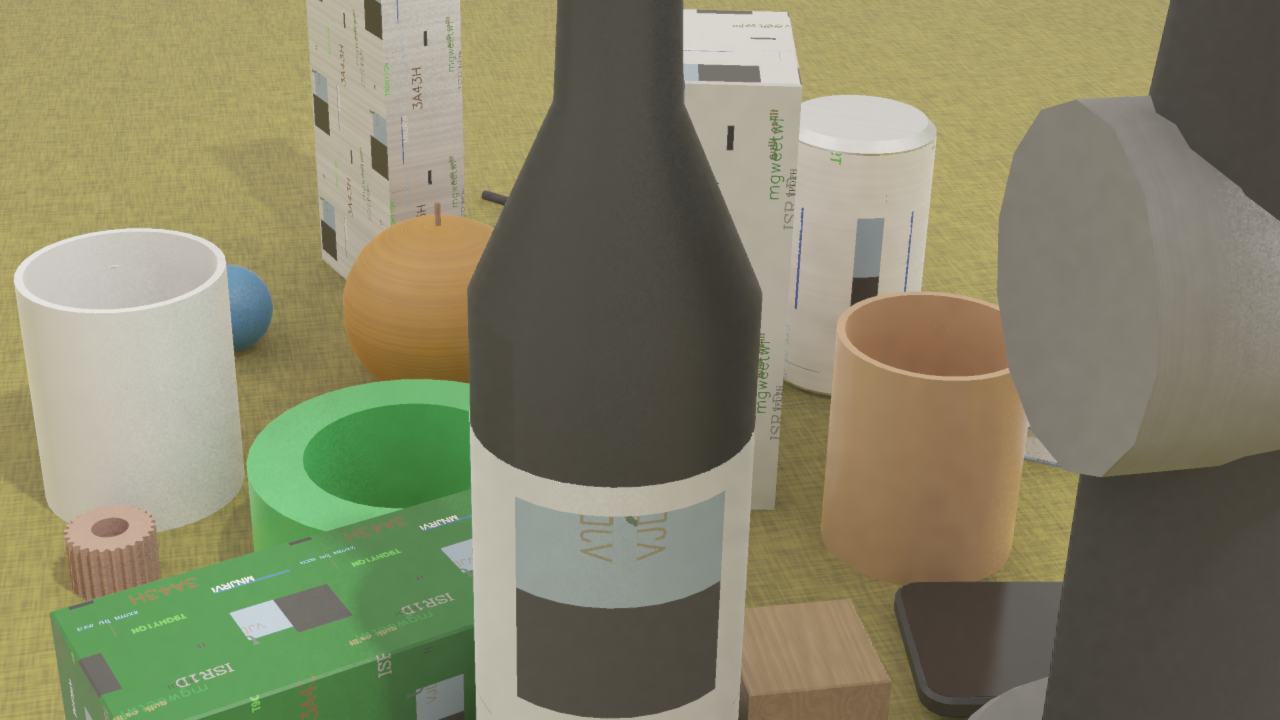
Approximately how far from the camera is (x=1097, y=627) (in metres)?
0.485

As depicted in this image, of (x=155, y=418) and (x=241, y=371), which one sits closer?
(x=155, y=418)

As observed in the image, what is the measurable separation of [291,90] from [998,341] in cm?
61.1

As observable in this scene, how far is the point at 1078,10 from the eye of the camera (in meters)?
1.367

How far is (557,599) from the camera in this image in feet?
1.547

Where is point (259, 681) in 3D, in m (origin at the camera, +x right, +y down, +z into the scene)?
(-0.108, 0.091, 0.518)

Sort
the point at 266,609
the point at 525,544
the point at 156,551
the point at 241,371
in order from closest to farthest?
the point at 525,544
the point at 266,609
the point at 156,551
the point at 241,371

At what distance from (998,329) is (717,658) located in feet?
0.827

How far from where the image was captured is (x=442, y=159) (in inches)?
33.35

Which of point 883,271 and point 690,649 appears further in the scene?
point 883,271

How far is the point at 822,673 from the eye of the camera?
562 mm

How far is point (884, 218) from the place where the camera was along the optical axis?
77.0 centimetres

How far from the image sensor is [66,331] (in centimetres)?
66.6

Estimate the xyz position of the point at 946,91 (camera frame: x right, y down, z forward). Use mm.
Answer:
(200, -175, 1194)

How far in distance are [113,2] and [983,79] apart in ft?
2.050

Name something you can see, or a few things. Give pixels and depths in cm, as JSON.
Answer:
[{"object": "gear", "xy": [111, 550], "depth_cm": 65.3}, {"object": "mug", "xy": [132, 374], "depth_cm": 67.4}]

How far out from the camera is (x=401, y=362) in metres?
0.767

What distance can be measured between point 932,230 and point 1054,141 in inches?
21.25
